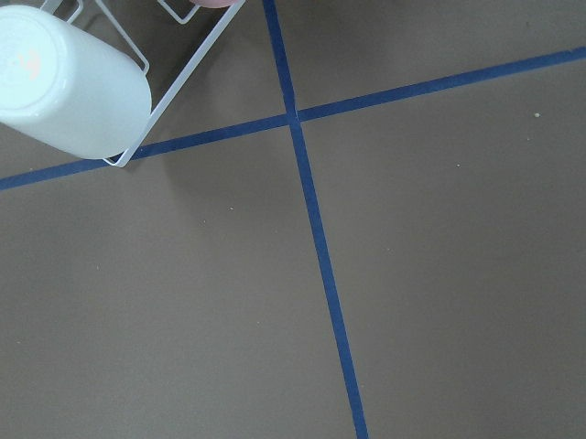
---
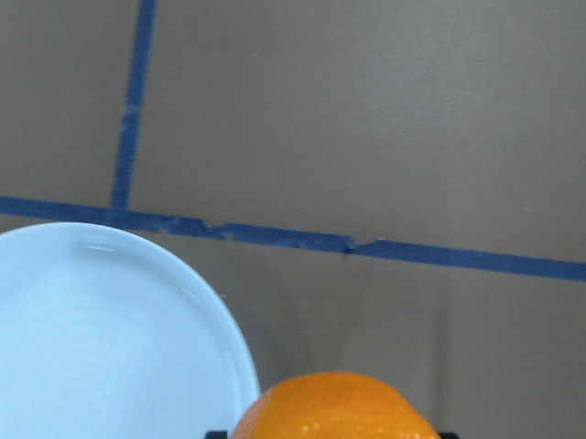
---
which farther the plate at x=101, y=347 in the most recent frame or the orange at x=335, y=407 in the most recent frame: the plate
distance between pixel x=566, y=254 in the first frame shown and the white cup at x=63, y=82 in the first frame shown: 379 millimeters
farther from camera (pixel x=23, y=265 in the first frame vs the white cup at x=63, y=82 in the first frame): pixel x=23, y=265 in the first frame
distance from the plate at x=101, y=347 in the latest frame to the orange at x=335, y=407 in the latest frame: 137 millimeters
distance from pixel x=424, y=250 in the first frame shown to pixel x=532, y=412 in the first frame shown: 163 millimeters
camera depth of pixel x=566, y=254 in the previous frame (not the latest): 352 millimeters
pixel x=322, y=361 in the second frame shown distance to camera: 216 millimeters
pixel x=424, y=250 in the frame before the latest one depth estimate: 355 millimeters
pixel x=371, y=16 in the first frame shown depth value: 351 millimeters
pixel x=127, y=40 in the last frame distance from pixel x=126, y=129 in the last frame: 53 millimeters
